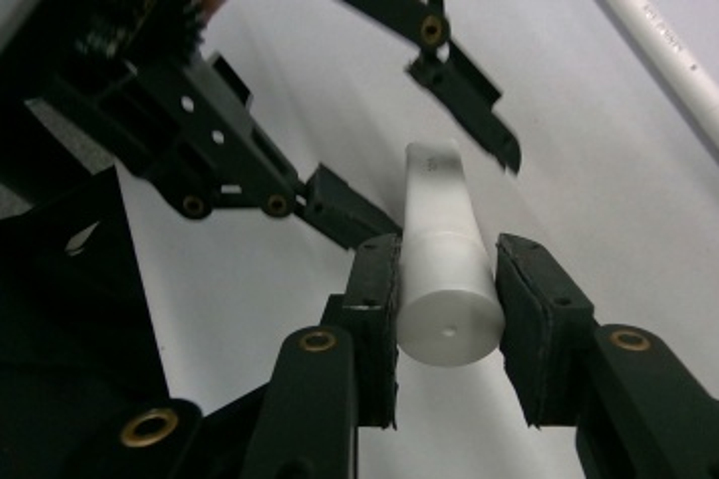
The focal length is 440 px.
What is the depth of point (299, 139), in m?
0.20
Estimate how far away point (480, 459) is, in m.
0.14
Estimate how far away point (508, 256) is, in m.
0.09
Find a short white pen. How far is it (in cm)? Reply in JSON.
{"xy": [444, 292], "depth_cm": 7.7}
